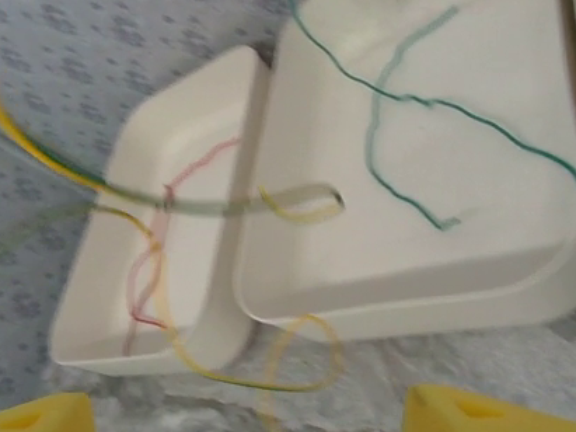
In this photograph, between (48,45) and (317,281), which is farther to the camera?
(48,45)

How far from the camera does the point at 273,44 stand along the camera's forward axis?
646 millimetres

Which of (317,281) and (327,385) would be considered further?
(317,281)

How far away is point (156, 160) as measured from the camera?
0.757 meters

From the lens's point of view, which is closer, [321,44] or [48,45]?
[321,44]

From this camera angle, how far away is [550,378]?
1.101ft

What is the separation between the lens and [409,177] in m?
0.469

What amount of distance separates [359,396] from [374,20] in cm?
38.0

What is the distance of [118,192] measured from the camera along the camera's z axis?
70.1cm

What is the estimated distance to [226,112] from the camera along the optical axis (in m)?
0.698

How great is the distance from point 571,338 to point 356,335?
0.136 meters

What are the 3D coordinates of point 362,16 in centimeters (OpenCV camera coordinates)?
(7.7, -21.0, 57.9)

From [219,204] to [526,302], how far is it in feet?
1.274

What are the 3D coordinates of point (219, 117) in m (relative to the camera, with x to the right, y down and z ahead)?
(-0.090, -0.129, 0.708)

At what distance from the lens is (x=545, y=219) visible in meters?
0.378

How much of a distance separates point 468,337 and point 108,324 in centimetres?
42.5

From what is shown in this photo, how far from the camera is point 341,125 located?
55.5 centimetres

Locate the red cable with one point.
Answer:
[152,270]
